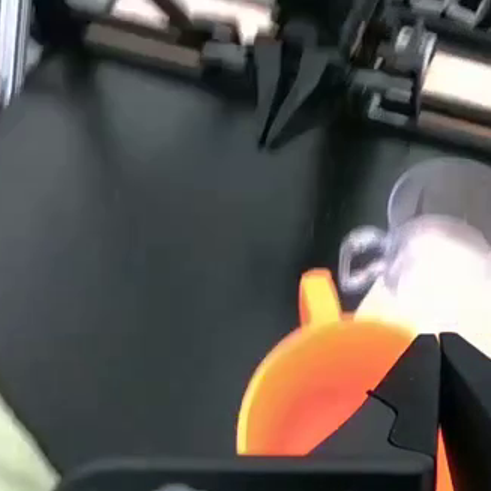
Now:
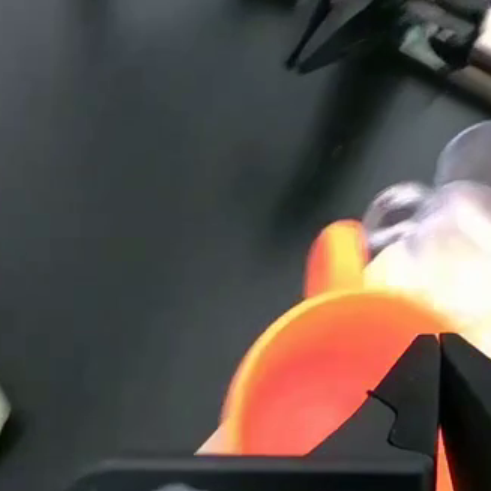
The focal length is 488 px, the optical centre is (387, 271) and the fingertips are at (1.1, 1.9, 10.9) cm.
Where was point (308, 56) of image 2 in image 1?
[275, 135]
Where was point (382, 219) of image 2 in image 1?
[350, 265]
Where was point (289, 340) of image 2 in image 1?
[284, 371]
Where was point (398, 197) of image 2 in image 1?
[362, 244]
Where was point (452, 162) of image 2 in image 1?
[402, 206]
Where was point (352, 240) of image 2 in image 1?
[324, 286]
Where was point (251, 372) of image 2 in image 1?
[254, 401]
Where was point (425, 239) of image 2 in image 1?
[397, 274]
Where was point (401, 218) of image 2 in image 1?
[367, 260]
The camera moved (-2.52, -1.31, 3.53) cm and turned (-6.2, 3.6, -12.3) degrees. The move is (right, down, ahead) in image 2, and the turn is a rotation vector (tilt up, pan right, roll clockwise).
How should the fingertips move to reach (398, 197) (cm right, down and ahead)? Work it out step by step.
Match in image 1: (362, 244)
Lens distortion: small
Corrected for the turn = (362, 244) rotated by (6.2, -3.6, 12.3) degrees = (343, 182)
Shift in x = 343 - 398 = -55 px
Pixels from centre = 343 - 387 = -44 px
Depth = (focal length * move right - pixels from centre * move ahead) / shift = (488 * (-2.52) - (-44) * 3.53) / (-55) = (-1229.76 - (-155.32)) / (-55) = -1074.44 / (-55) = 19.5 cm
Right of the camera = (x - centre x) * depth / focal length = (398 - 387) * 19.5 / 488 = 0.4 cm
Down from the camera = (y - centre y) * depth / focal length = (197 - 271) * 19.5 / 488 = -3.0 cm
Offset = (right, down, depth) - fingertips = (0.4, -3.0, 19.5) - (1.1, 1.9, 10.9) = (-0.7, -4.9, 8.6) cm
Would closing now pinch that exact spot? no
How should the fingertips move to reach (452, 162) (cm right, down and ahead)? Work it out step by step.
Match in image 1: (402, 206)
Lens distortion: small
Corrected for the turn = (402, 206) rotated by (6.2, -3.6, 12.3) degrees = (391, 153)
Shift in x = 391 - 452 = -61 px
Pixels from centre = 391 - 387 = 4 px
Depth = (focal length * move right - pixels from centre * move ahead) / shift = (488 * (-2.52) - 4 * 3.53) / (-61) = (-1229.76 - 14.12) / (-61) = -1243.88 / (-61) = 20.4 cm
Right of the camera = (x - centre x) * depth / focal length = (452 - 387) * 20.4 / 488 = 2.7 cm
Down from the camera = (y - centre y) * depth / focal length = (162 - 271) * 20.4 / 488 = -4.6 cm
Offset = (right, down, depth) - fingertips = (2.7, -4.6, 20.4) - (1.1, 1.9, 10.9) = (1.6, -6.5, 9.5) cm
Would closing now pinch that exact spot? no
